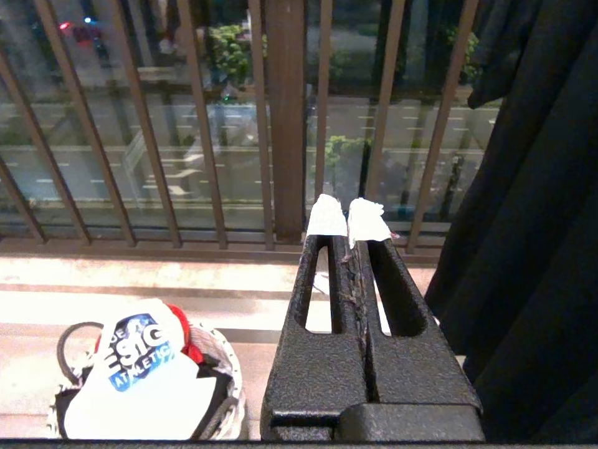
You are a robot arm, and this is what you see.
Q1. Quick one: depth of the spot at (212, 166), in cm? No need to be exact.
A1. I'd estimate 98 centimetres.

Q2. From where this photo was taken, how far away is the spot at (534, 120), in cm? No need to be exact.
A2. Looks like 42 centimetres.

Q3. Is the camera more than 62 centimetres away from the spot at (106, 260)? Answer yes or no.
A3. Yes.

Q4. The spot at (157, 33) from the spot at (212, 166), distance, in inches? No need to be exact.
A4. That's roughly 12 inches.

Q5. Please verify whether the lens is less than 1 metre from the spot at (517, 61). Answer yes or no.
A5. Yes.

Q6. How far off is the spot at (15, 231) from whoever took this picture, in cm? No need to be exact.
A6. 118 centimetres from the camera.

